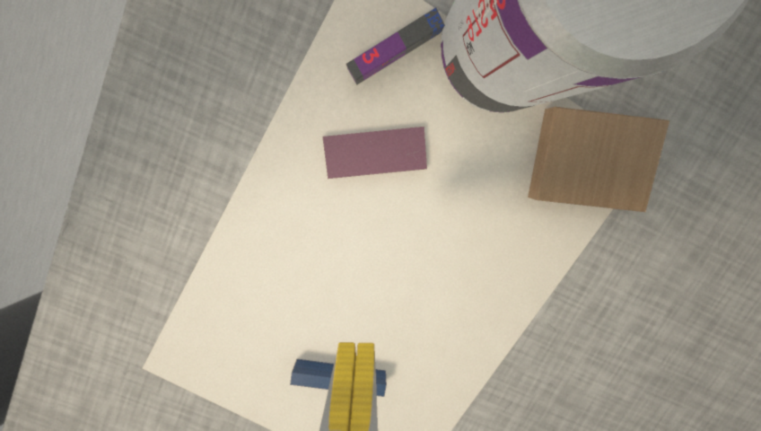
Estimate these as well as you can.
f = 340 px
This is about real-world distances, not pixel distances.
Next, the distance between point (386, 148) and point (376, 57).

0.050 meters

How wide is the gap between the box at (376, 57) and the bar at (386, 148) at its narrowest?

0.027 meters

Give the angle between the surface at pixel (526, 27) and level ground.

89 deg

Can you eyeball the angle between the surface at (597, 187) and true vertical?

90 deg

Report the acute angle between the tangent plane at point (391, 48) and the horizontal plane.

0 deg

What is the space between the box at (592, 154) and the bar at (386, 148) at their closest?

0.066 meters

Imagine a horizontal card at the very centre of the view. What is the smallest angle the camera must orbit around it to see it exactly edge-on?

79 deg

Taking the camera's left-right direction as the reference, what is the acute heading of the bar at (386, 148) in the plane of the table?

6 deg

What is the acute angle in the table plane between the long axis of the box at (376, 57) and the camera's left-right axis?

30 deg

